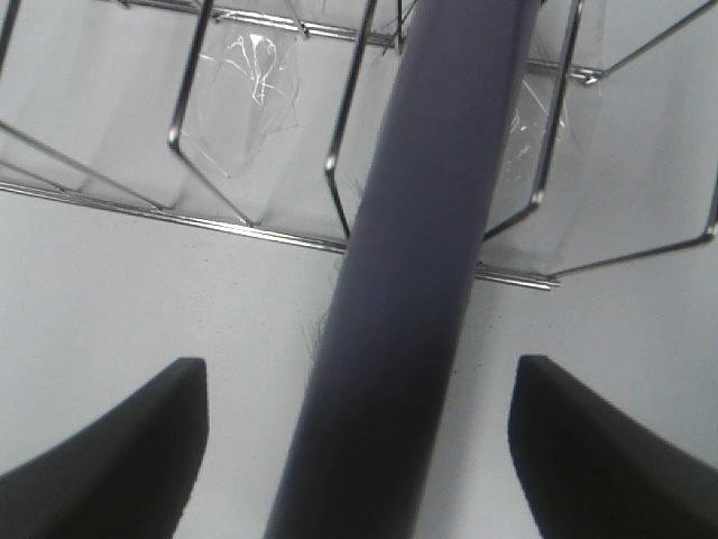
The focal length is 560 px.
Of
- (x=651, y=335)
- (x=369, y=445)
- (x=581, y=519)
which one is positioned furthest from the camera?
(x=651, y=335)

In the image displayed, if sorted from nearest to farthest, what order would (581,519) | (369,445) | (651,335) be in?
(581,519) < (369,445) < (651,335)

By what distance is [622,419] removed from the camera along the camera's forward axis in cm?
9.1

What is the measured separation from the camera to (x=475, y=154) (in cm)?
12.3

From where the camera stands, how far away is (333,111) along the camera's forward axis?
0.229 meters

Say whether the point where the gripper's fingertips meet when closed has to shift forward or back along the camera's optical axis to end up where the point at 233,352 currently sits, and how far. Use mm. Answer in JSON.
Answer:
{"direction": "forward", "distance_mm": 106}

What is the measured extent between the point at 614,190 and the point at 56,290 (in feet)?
0.743

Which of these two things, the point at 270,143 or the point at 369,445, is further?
the point at 270,143

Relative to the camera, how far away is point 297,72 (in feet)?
0.756

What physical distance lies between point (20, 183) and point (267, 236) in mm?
104

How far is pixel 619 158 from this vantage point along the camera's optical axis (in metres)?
0.222

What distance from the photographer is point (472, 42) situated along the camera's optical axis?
0.411 ft

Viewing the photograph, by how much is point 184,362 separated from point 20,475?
0.040 m

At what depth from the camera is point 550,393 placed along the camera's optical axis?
0.101 metres

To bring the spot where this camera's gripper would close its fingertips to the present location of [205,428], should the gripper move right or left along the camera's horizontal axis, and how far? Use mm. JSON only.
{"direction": "left", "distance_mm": 32}

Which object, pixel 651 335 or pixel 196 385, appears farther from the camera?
pixel 651 335

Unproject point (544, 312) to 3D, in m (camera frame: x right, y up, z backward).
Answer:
(0.072, -0.024, -0.221)

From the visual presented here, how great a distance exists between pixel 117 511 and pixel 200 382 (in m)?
0.036

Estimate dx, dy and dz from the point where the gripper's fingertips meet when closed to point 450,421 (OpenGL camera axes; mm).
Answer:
(35, -35, -100)

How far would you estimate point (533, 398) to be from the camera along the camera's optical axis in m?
0.109

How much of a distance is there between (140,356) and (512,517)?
15.9 centimetres

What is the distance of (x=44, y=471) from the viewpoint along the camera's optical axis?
0.075 meters

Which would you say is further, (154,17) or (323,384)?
(154,17)

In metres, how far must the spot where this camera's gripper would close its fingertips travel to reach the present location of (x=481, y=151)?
0.060

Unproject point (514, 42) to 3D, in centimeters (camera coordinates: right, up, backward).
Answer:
(3.5, 4.7, -12.7)

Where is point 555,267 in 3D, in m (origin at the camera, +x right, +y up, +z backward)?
(0.077, -0.006, -0.221)

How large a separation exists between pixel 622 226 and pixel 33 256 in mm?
236
